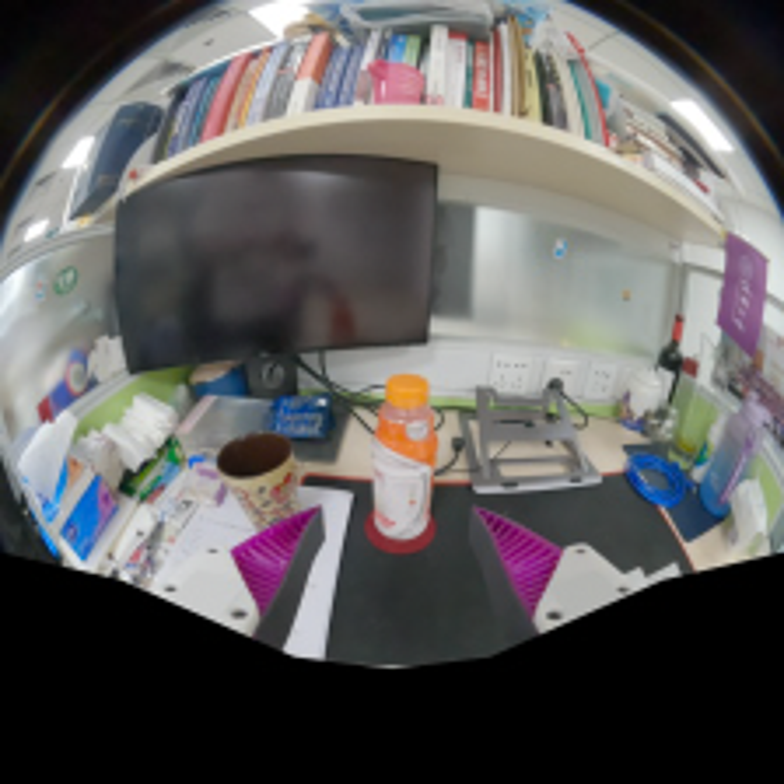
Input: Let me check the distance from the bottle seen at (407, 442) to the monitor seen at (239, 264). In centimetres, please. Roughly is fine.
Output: approx. 36 centimetres
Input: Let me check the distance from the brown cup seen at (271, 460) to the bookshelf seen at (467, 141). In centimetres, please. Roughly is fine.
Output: approx. 47 centimetres
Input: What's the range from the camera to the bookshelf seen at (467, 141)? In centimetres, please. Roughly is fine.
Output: approx. 28 centimetres
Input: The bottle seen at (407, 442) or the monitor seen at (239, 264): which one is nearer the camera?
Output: the bottle
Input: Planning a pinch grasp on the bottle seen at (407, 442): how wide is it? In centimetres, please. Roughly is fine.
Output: approx. 6 centimetres
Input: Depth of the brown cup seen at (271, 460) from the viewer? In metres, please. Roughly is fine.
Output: approx. 0.35 metres
